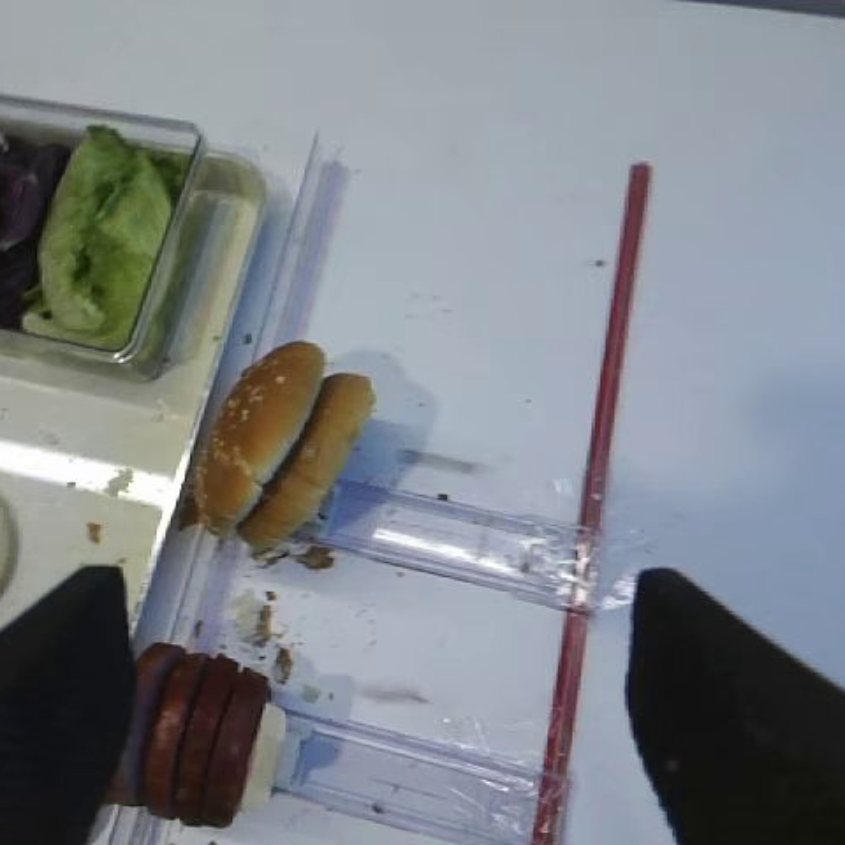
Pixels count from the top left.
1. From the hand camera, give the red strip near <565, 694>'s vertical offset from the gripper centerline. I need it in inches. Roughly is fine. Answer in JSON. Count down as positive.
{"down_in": 8}
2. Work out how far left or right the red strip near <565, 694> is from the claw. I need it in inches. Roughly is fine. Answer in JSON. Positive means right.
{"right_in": 3}
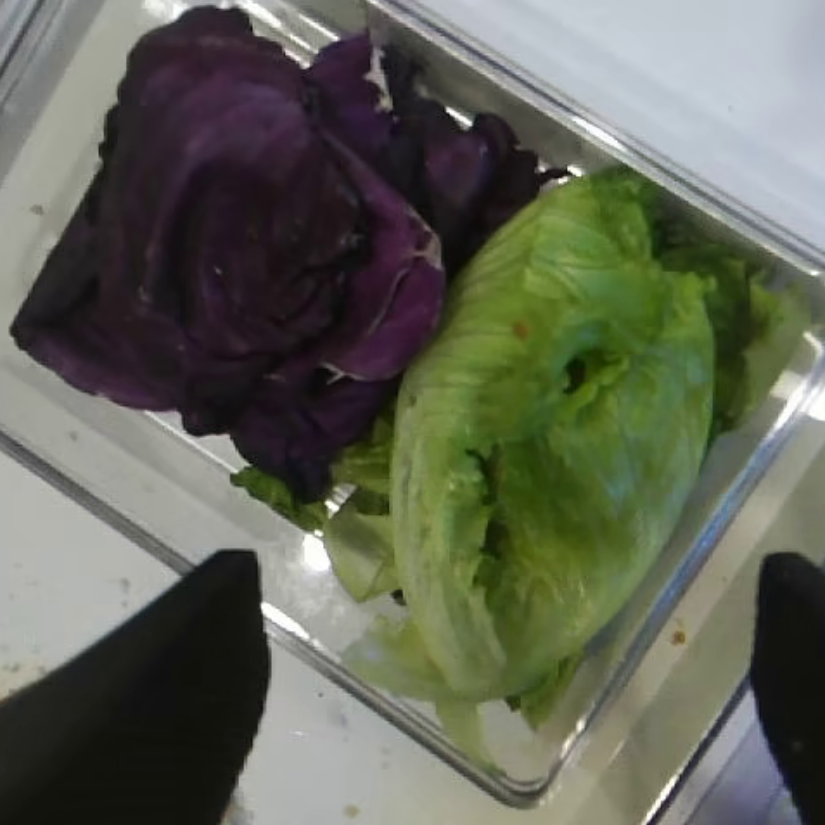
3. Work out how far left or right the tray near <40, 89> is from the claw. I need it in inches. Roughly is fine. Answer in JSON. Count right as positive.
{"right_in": -5}
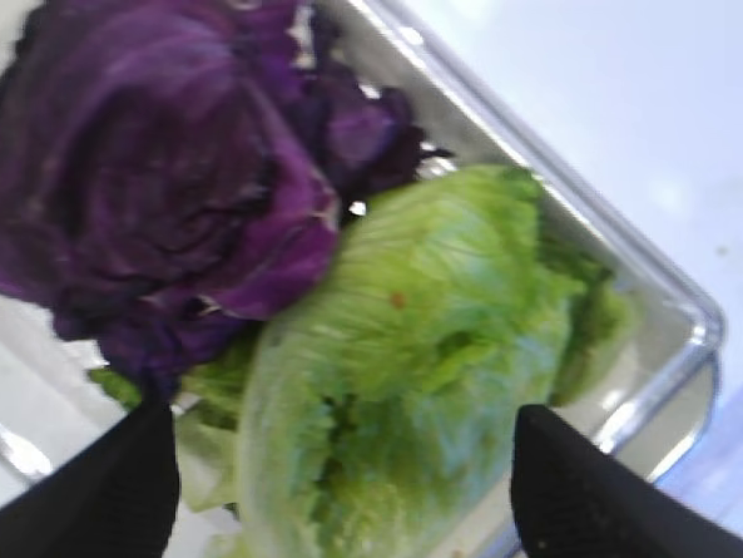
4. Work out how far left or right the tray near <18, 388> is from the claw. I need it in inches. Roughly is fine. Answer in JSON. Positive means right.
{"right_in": -4}
